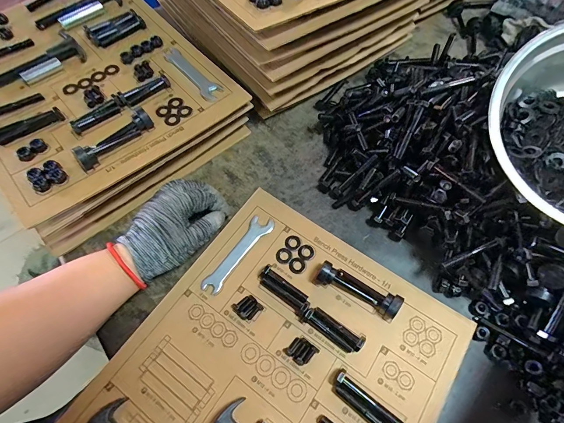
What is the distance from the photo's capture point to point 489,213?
346mm

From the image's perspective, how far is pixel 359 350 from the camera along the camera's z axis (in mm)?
338

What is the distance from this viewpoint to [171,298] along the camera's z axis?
1.197 feet

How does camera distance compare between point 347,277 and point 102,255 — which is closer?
point 102,255

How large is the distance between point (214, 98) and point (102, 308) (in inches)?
11.35

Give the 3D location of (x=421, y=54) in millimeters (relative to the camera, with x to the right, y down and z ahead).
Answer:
(239, -270, 551)

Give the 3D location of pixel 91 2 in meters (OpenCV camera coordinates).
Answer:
(-0.287, -0.314, 0.483)

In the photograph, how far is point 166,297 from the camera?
0.36 meters

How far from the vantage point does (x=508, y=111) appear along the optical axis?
0.34m

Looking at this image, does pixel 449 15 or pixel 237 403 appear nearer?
pixel 237 403

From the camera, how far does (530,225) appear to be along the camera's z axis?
0.34 meters

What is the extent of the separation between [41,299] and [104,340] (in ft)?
0.27

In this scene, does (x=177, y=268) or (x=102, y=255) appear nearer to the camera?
(x=102, y=255)

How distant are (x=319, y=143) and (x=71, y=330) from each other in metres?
0.38

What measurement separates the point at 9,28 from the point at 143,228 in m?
0.38

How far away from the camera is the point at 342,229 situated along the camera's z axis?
0.41 m

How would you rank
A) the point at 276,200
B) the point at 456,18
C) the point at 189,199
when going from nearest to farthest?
1. the point at 189,199
2. the point at 276,200
3. the point at 456,18

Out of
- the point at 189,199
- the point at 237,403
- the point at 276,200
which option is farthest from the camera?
the point at 276,200

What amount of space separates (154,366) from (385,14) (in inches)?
22.01

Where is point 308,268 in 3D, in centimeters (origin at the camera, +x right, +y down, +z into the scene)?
(3.2, 6.8, 38.4)

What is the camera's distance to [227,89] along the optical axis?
433 millimetres

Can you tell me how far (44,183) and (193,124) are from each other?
0.18 meters

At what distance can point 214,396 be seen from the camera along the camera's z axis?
12.80 inches
